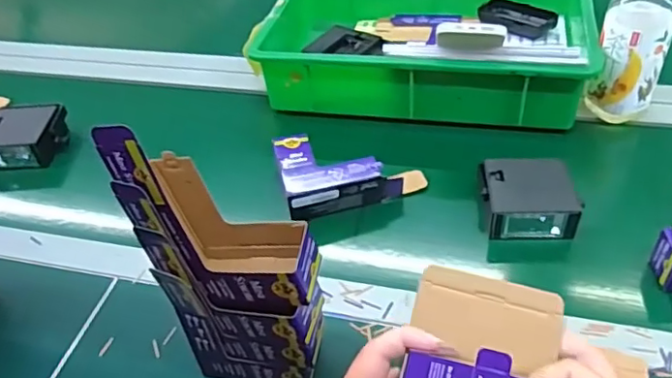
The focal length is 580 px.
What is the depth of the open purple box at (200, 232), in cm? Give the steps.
Opposite edges: (92, 139), (320, 266)
Actual size ~ 17.6 cm
Size in pixels = sqrt((320 - 92)**2 + (266 - 139)**2) = 261 px
Depth = focal length * actual size / size in pixels = 580 * 17.6 / 261 = 39.1 cm
